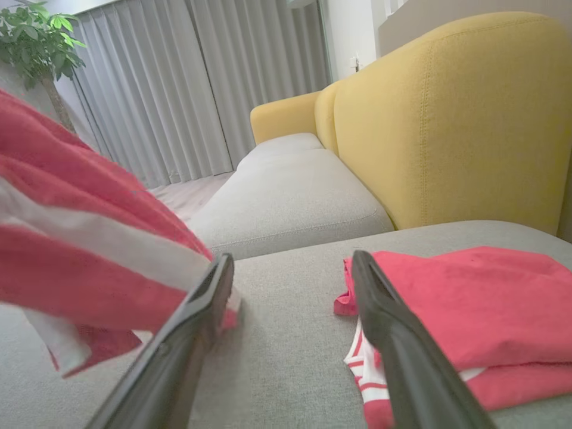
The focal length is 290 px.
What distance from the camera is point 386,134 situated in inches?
27.05

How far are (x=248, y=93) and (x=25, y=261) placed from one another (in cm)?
378.9

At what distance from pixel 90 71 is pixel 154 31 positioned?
91.2 centimetres

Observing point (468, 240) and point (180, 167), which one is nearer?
point (468, 240)

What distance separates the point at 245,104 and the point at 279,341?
372.6cm

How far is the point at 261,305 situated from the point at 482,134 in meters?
0.484

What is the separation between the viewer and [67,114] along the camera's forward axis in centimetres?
310.8

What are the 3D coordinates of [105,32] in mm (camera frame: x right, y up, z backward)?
(-2037, 2050, -3404)

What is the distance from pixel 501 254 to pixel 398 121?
0.382 m

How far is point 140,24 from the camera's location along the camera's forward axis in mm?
3378

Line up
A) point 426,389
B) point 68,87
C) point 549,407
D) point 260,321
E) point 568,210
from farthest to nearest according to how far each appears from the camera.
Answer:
1. point 68,87
2. point 568,210
3. point 260,321
4. point 549,407
5. point 426,389

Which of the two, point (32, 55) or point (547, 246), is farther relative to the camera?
point (32, 55)

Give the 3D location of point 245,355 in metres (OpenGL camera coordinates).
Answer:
(-0.039, -0.133, -0.267)

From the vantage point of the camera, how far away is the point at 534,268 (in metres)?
0.272

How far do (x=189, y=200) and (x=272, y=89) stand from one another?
1754mm

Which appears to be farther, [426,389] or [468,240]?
[468,240]

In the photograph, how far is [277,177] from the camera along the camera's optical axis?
3.554 ft

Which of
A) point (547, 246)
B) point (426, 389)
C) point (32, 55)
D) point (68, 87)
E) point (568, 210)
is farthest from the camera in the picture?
point (68, 87)

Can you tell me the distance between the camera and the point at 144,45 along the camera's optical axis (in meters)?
3.455

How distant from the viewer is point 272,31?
3.417 meters

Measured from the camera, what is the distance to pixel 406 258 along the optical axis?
310 millimetres

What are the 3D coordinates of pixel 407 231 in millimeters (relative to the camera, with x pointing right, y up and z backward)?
(203, -29, -485)

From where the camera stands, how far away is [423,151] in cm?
55.3
